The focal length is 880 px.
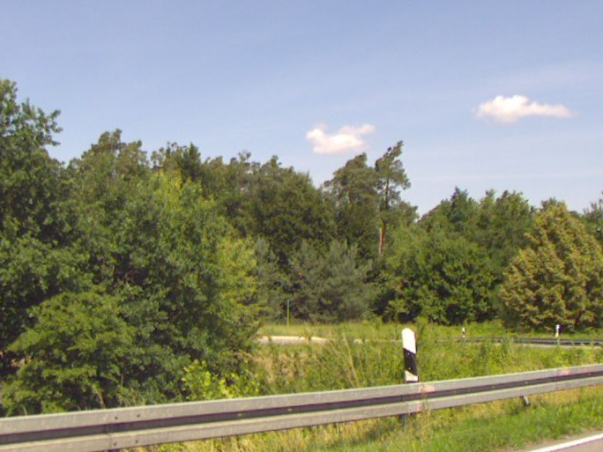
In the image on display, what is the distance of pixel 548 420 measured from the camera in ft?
37.1

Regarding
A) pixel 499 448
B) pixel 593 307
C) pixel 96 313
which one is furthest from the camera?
pixel 593 307

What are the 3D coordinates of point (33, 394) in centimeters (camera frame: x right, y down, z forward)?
(-738, 444, 2307)

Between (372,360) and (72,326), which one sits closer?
(372,360)

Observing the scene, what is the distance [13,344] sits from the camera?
2250 cm

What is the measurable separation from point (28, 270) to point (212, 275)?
6.72m

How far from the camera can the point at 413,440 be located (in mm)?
9207

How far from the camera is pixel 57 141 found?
2694 centimetres

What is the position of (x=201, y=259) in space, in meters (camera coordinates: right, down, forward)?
(-3.31, 1.02, 28.53)

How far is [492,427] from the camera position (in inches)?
400

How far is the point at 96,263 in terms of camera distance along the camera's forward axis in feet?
92.4

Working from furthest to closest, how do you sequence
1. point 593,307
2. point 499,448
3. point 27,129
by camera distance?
point 593,307, point 27,129, point 499,448

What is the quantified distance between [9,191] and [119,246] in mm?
3822

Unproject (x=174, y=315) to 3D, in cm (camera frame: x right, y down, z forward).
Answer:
(-426, 286, 2880)

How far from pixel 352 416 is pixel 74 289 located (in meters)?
17.9

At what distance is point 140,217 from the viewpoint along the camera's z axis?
90.0 ft

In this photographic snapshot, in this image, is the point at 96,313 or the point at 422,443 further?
the point at 96,313

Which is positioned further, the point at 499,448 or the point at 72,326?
the point at 72,326

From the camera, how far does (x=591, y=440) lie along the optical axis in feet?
35.6

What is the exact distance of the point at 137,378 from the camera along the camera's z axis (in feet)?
90.9

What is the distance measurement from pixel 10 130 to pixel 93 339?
291 inches

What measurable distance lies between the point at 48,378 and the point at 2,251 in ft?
11.9

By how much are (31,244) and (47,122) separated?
4.05 metres
